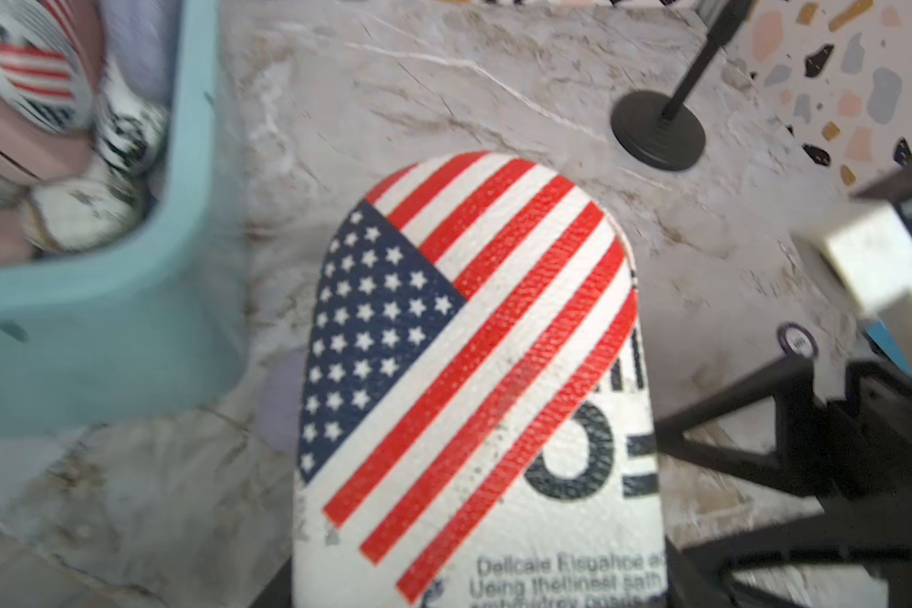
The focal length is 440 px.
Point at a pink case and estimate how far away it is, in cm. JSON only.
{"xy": [33, 154], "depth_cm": 21.6}
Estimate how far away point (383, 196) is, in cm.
7.8
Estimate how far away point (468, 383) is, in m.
0.07
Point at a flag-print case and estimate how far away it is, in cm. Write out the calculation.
Pixel: (480, 557)
Opposite edges: (300, 418), (650, 411)
Span in the image = √((650 − 300)² + (418 − 411)²) = 350 px
True span ≈ 5.7 cm
Distance from the camera = focal length × true span ÷ span in the image = 440 × 5.7 ÷ 350 = 7.2 cm
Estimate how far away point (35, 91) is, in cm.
21.1
